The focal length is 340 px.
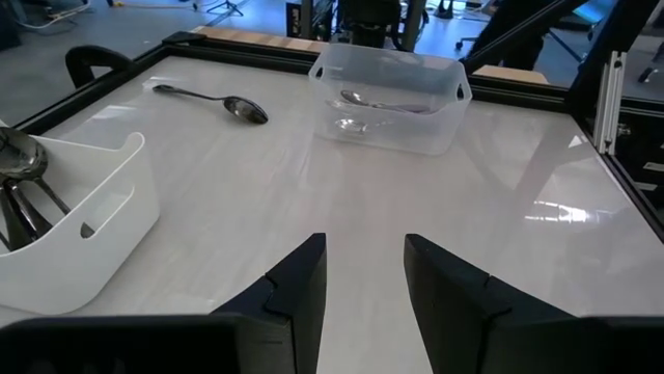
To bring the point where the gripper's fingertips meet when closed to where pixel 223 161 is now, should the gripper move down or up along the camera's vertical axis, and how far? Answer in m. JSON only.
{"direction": "up", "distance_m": 0.054}

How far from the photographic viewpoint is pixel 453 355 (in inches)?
2.84

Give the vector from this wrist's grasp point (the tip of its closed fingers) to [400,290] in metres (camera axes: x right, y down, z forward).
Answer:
(0.048, 0.069, 0.185)

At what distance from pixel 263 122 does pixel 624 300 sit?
45.7cm

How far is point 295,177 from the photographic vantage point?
1.322 ft

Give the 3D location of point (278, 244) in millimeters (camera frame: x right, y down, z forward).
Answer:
(-55, 53, 324)

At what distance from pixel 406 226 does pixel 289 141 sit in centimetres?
20.1

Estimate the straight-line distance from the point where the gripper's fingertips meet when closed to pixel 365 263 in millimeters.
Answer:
212

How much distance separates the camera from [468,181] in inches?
16.68

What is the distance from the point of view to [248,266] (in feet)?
0.996

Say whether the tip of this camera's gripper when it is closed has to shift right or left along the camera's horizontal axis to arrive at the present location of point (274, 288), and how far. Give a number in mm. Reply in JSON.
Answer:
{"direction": "left", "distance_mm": 23}

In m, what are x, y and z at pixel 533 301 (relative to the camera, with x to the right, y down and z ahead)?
(0.038, 0.021, 0.063)

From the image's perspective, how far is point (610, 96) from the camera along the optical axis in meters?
0.529

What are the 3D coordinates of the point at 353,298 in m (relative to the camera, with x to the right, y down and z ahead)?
(0.015, 0.092, 0.286)

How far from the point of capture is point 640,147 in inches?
24.02

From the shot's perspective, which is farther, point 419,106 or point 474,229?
point 419,106

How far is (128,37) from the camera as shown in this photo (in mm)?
2504

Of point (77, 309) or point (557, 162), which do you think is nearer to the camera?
point (77, 309)

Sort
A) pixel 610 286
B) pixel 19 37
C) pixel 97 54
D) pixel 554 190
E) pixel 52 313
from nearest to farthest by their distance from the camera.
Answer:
pixel 52 313 → pixel 610 286 → pixel 554 190 → pixel 97 54 → pixel 19 37

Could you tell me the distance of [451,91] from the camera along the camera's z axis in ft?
1.586

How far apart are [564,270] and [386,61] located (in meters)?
0.355

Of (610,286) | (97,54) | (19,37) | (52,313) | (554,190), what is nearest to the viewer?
(52,313)

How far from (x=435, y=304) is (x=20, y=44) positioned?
330.4 cm

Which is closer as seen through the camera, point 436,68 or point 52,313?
point 52,313

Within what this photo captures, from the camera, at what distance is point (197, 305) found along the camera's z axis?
0.893 ft

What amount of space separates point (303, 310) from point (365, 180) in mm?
347

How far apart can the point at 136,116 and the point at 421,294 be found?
508mm
